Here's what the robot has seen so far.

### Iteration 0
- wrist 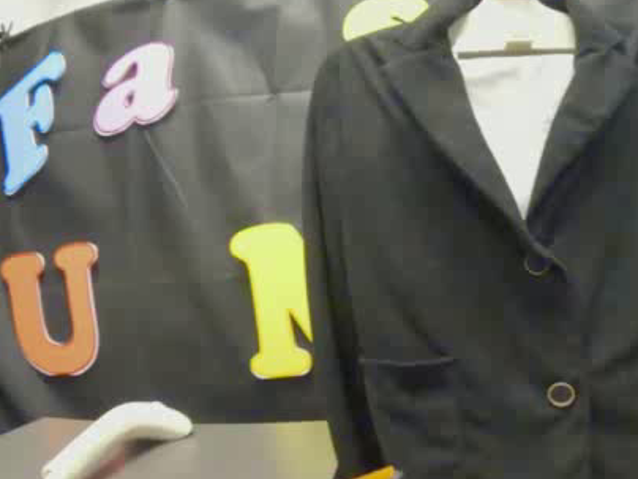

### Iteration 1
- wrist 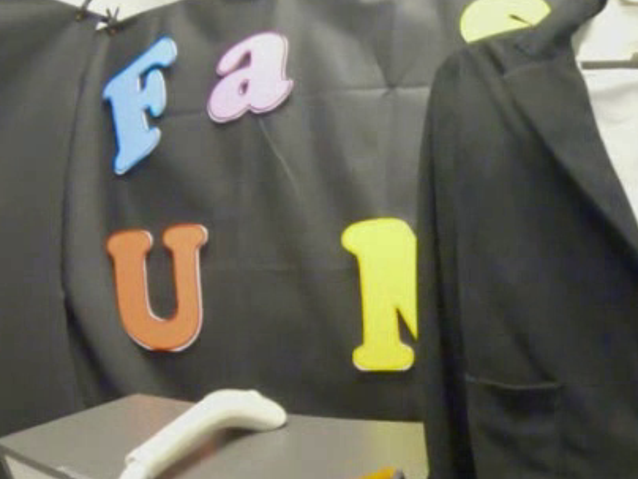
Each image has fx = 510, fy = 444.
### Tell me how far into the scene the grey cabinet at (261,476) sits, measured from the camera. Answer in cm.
47.9

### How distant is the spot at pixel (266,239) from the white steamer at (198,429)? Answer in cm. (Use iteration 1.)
57.6

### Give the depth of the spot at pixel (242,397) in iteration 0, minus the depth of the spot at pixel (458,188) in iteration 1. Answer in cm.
52.8

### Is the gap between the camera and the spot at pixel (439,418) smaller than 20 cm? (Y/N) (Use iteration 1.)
N

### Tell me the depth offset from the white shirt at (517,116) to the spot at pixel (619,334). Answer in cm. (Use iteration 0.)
-7.9

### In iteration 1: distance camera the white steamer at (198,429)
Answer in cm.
54.6

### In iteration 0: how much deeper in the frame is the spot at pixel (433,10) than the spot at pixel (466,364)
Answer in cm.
9.1

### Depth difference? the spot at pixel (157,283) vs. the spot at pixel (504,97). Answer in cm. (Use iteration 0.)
59.5

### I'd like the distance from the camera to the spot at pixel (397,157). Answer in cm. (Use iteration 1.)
96.8

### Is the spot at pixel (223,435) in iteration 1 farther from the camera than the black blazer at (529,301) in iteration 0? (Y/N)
Y

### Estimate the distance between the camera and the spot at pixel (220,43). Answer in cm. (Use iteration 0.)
106.0

